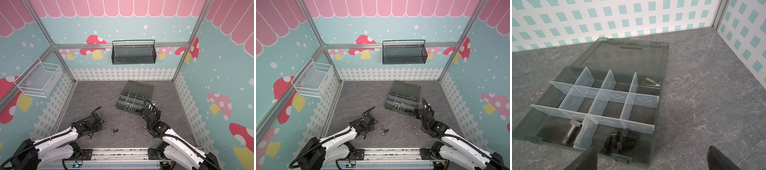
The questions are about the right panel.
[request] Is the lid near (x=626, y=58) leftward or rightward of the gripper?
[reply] Left, that's it.
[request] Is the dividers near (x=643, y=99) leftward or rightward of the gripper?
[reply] Left, that's it.
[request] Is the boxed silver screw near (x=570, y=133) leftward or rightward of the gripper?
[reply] Left, that's it.
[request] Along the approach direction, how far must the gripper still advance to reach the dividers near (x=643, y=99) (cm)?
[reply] Approx. 17.9 centimetres.
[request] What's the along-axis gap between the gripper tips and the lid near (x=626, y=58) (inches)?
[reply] 14.4 inches or so.
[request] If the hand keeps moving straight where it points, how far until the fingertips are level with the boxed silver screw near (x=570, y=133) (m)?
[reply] 0.133 metres in the pointing direction.
